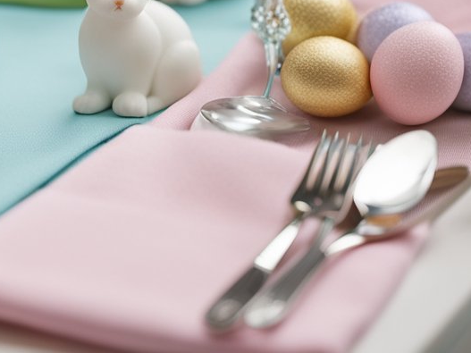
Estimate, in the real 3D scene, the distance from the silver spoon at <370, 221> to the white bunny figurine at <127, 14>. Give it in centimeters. 15.5
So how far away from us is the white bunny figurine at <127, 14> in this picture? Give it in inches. 37.4
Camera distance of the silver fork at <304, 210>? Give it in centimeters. 85.3
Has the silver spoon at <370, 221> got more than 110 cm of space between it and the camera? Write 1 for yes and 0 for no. 0
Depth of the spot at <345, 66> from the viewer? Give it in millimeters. 950
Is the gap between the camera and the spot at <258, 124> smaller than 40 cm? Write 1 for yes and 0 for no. 0
